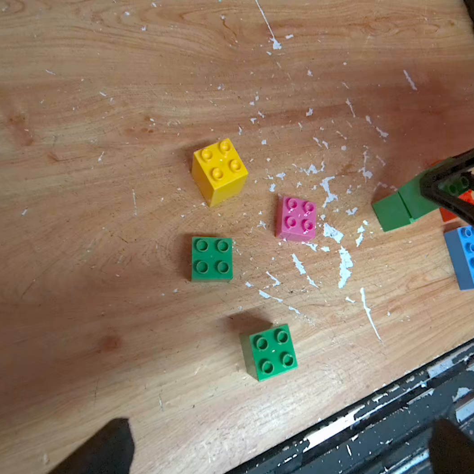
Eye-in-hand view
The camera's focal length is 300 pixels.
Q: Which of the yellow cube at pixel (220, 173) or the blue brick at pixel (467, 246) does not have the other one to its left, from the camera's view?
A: The yellow cube.
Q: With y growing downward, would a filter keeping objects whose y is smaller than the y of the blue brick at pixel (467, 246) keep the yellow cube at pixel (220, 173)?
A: Yes.
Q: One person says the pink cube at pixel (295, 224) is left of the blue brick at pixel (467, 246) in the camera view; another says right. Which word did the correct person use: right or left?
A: Left.
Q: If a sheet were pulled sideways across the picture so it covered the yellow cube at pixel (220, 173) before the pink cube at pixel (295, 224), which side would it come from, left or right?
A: Left.
